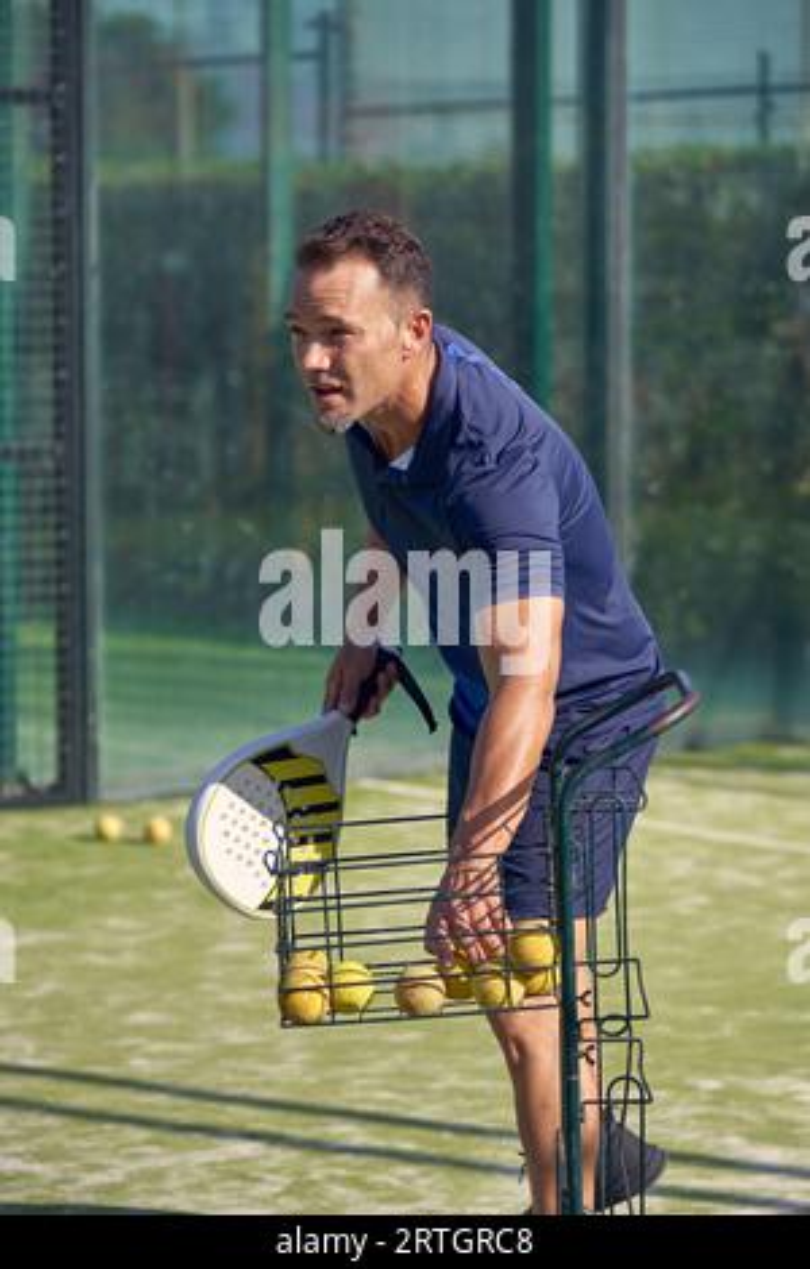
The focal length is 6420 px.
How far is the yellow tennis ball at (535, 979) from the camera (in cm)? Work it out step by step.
Endpoints: (519, 978), (557, 978)
Real span ≈ 5.8 cm
Apparent span = 557 - 519 = 38 px
Depth = focal length × real span / apparent span = 6420 × 5.8 / 38 = 979.9 cm
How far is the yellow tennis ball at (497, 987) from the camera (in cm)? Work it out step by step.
Endpoints: (472, 989), (524, 989)
Real span ≈ 7.8 cm
Apparent span = 524 - 472 = 52 px
Depth = focal length × real span / apparent span = 6420 × 7.8 / 52 = 963.0 cm
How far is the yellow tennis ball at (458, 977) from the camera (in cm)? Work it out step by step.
Endpoints: (456, 959), (467, 1000)
Real span ≈ 6.4 cm
Apparent span = √((467 - 456)² + (1000 - 959)²) = 42 px
Depth = focal length × real span / apparent span = 6420 × 6.4 / 42 = 978.3 cm
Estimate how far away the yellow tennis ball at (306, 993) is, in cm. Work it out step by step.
Endpoints: (303, 967), (303, 1026)
Real span ≈ 8.8 cm
Apparent span = 1026 - 967 = 59 px
Depth = focal length × real span / apparent span = 6420 × 8.8 / 59 = 957.6 cm
